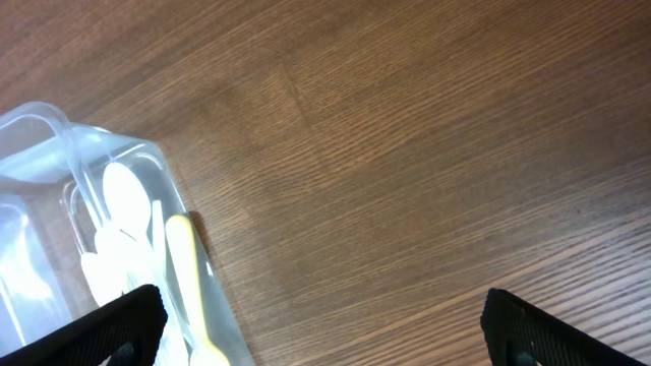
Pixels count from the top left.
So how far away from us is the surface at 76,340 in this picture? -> It's roughly 6.3 cm from the lens.
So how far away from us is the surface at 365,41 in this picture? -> It's roughly 25.0 cm from the lens.
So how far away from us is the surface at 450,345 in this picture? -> It's roughly 24.7 cm from the lens.
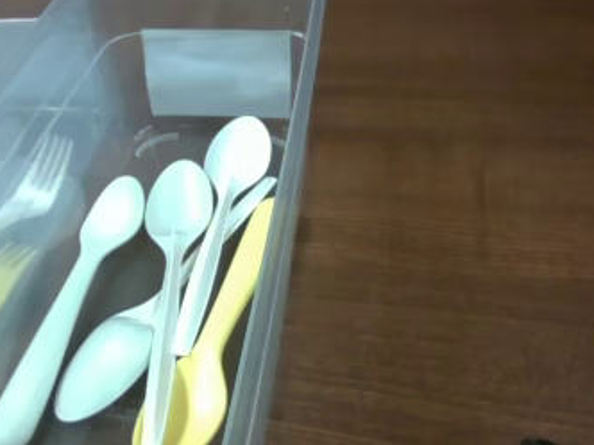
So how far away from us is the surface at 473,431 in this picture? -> It's roughly 23.0 cm from the lens.
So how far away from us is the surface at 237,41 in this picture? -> It's roughly 33.3 cm from the lens.
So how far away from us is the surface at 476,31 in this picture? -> It's roughly 45.4 cm from the lens.
